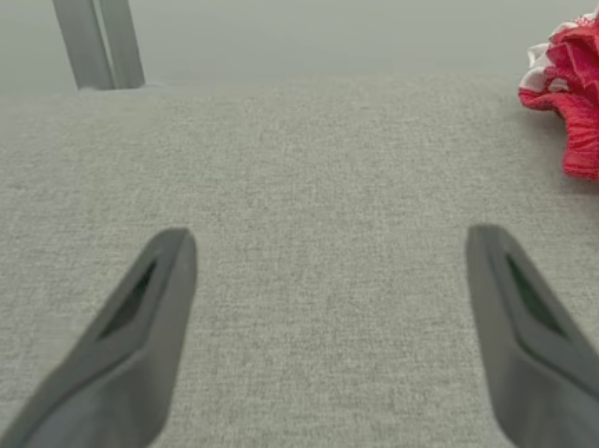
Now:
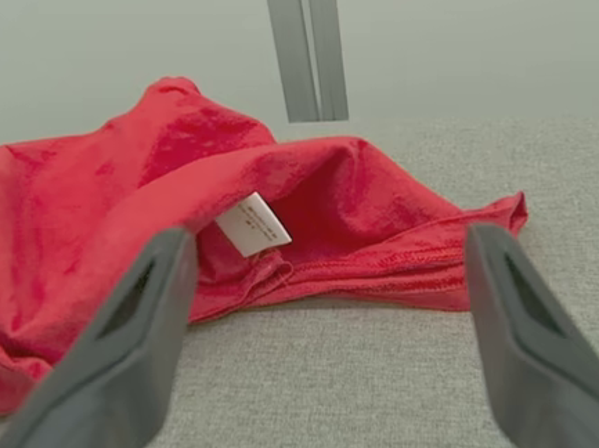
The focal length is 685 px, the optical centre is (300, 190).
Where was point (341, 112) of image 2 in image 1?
[136, 79]
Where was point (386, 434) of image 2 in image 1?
out of view
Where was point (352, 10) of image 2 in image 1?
out of view
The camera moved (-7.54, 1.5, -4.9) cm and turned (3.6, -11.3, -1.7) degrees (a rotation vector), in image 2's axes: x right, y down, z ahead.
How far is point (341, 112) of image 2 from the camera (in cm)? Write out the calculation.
Same point in image 1: (136, 79)
Lens distortion: small
Corrected for the turn = (136, 79) rotated by (-3.6, 11.3, 1.7) degrees = (277, 123)
Parallax in x = 277 - 341 = -64 px
Pixels from centre = 277 - 300 = -23 px
Depth = (focal length * move right - pixels from centre * move ahead) / parallax = (685 * (-7.54) - (-23) * (-4.9)) / (-64) = (-5164.9 - 112.7) / (-64) = -5277.6 / (-64) = 82.5 cm
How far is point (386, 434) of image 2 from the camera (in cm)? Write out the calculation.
Same point in image 1: out of view, so can't triangulate
Depth ≈ 24.1 cm
